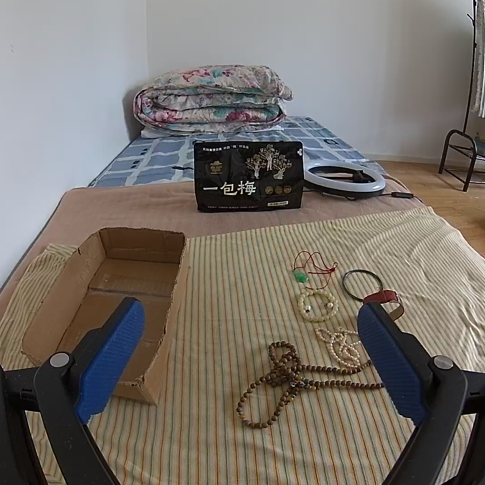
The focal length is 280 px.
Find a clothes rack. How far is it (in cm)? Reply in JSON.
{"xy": [458, 147], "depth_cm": 164.9}
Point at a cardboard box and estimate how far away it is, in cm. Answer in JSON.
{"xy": [118, 263], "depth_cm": 44.1}
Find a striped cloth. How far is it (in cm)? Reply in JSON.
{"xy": [177, 455], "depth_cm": 20.5}
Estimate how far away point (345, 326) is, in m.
0.350
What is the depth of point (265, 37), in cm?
144.9
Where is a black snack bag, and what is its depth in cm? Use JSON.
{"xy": [235, 174], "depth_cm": 59.0}
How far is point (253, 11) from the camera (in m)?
1.350
